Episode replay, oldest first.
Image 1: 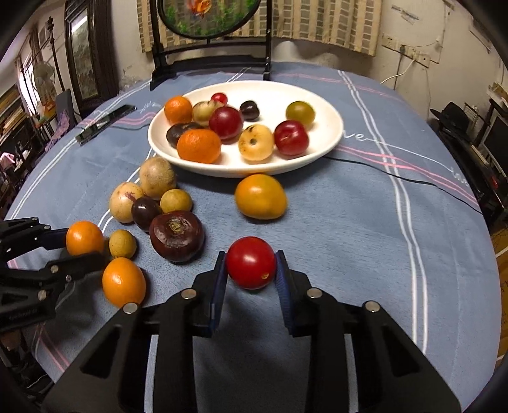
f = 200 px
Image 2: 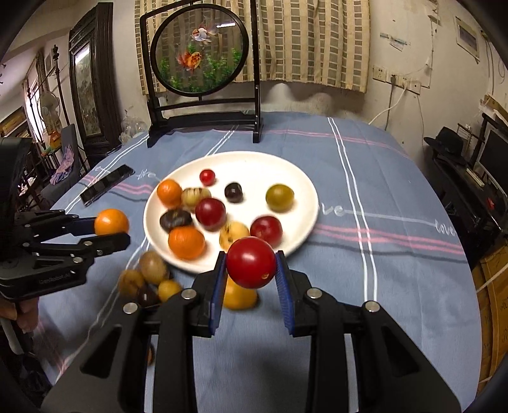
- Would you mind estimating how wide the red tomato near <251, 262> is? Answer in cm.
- 2.8 centimeters
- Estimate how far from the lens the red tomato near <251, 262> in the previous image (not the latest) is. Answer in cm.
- 10.1 centimeters
